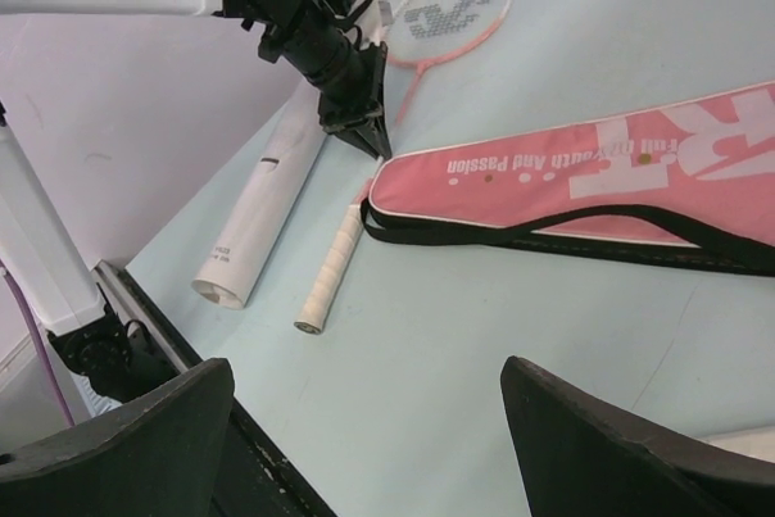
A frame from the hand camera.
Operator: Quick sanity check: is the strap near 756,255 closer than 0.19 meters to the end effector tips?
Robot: No.
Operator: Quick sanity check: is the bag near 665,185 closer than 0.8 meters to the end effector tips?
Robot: Yes.
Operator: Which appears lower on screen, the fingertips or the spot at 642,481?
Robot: The spot at 642,481.
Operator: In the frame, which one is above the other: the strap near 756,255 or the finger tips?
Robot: The strap near 756,255.
